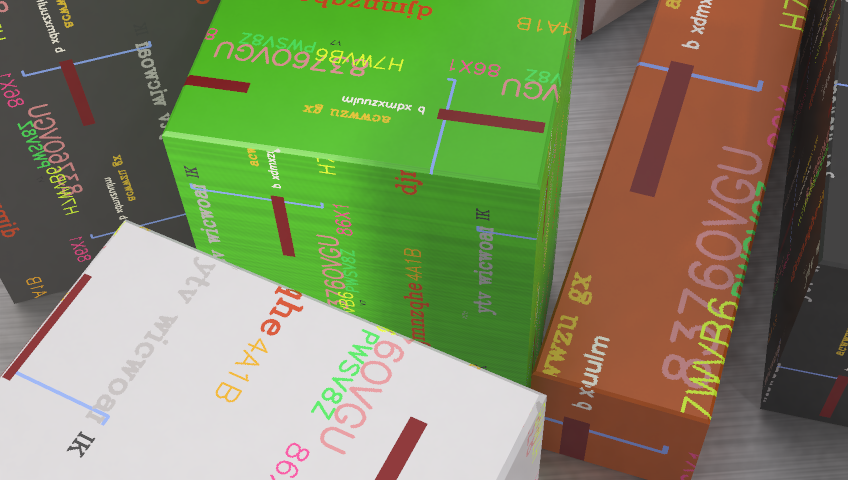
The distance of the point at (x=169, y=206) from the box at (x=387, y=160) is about 13.5cm.
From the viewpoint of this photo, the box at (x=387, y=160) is 24.1cm away.
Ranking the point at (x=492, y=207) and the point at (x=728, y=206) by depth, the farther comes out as the point at (x=728, y=206).
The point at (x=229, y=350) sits 16.5cm from the camera.
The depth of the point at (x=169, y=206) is 35.8cm.
